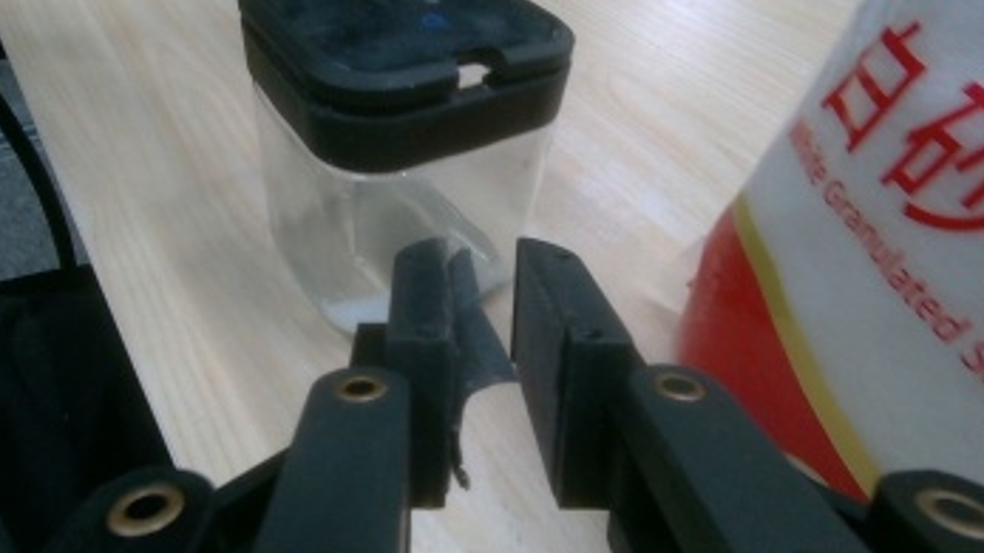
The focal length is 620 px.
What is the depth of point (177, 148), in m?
0.257
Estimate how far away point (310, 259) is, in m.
0.190
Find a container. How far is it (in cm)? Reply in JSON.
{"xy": [406, 60], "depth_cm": 14.2}
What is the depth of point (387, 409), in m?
0.064
